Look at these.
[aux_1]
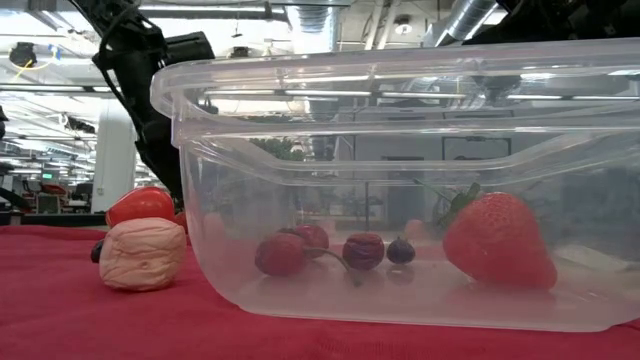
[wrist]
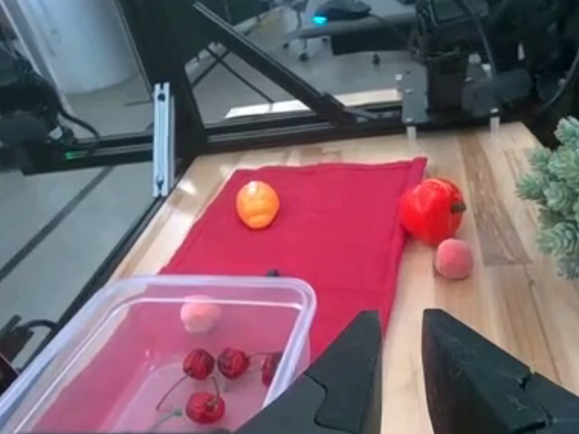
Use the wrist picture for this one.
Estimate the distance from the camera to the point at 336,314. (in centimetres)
39.7 cm
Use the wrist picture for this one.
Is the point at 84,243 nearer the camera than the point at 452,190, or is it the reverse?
the point at 452,190
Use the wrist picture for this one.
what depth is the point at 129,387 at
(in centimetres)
37.8 cm
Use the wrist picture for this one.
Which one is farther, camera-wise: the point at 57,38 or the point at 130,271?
the point at 57,38
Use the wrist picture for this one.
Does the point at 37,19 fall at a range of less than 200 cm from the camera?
nope
